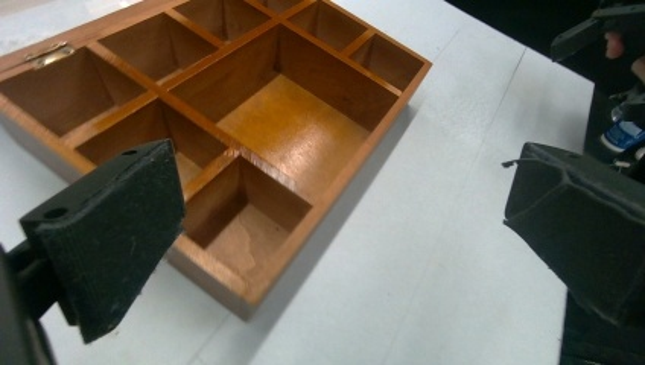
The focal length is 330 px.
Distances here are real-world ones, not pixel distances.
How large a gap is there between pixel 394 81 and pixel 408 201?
0.128 meters

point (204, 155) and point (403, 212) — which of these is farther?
point (403, 212)

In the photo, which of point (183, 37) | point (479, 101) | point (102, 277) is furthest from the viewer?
point (479, 101)

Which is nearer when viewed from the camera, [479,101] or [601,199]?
[601,199]

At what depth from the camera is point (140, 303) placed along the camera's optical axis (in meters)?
0.185

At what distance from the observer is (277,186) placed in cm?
19.6

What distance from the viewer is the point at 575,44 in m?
0.317

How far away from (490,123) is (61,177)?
0.387 m

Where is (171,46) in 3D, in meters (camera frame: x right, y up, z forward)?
(-0.125, 0.112, 0.270)

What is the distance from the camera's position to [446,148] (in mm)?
320

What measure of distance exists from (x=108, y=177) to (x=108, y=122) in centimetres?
14.4

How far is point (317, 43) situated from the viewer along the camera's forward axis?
0.895 feet

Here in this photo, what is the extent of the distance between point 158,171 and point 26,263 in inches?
1.19

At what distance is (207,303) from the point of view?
194 mm

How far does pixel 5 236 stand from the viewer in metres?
0.186

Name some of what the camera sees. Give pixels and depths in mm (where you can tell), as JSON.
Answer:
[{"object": "box", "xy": [230, 128]}, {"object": "brass clasp", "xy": [47, 52], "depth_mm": 204}]

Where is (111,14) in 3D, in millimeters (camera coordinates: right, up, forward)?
(-154, 123, 238)

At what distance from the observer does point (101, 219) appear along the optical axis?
0.200 feet
